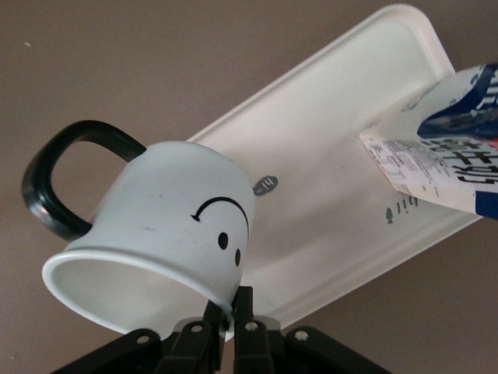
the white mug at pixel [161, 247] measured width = 92 mm
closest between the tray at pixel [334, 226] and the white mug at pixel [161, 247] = the white mug
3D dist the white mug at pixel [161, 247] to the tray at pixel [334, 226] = 230 mm
